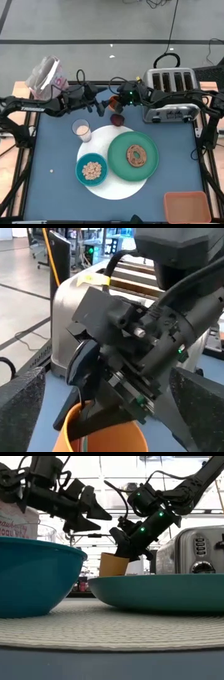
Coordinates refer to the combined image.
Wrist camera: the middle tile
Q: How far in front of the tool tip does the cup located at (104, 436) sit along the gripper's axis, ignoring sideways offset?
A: 7.0 centimeters
